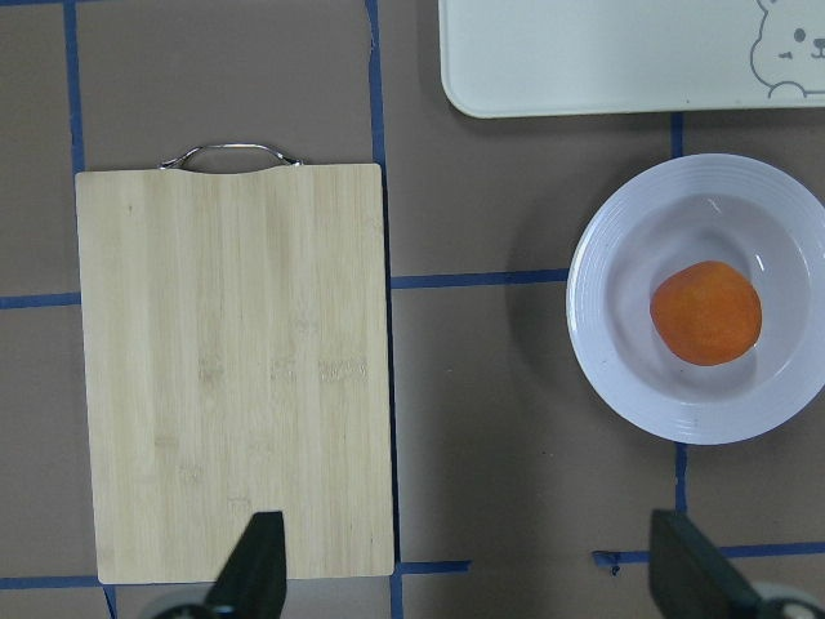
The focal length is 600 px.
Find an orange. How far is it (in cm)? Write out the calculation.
Pixel: (705, 308)
Endpoints: (686, 269), (731, 360)
Span in the image = √((731 − 686)² + (360 − 269)²) = 102 px
Actual span ≈ 7.3 cm
Distance = focal length × actual span ÷ span in the image = 600 × 7.3 ÷ 102 = 42.9 cm
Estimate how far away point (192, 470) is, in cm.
47.4
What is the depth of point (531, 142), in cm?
47.8
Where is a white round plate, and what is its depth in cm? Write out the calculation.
Pixel: (731, 209)
Endpoints: (696, 155), (696, 442)
Span in the image = 442 − 155 = 287 px
Actual span ≈ 22.2 cm
Distance = focal length × actual span ÷ span in the image = 600 × 22.2 ÷ 287 = 46.4 cm
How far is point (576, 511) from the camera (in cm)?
49.6
